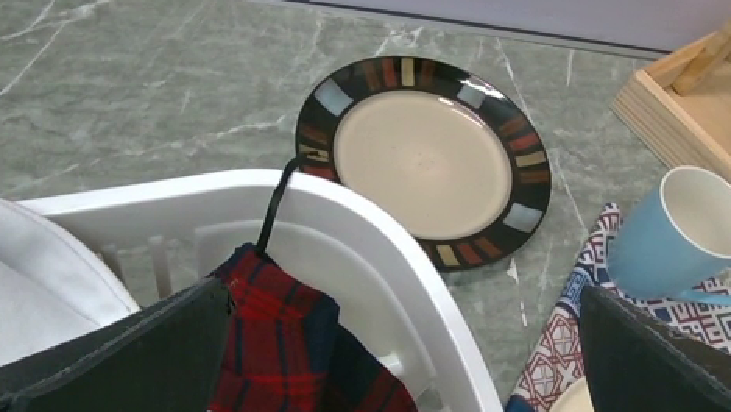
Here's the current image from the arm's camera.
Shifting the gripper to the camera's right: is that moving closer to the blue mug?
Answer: yes
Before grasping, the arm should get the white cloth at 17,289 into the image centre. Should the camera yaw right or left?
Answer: left
